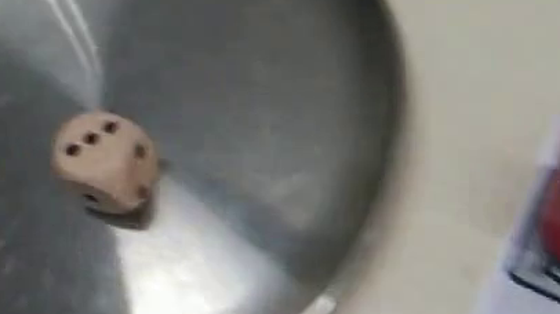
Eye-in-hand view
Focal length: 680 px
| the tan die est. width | 1.6 in |
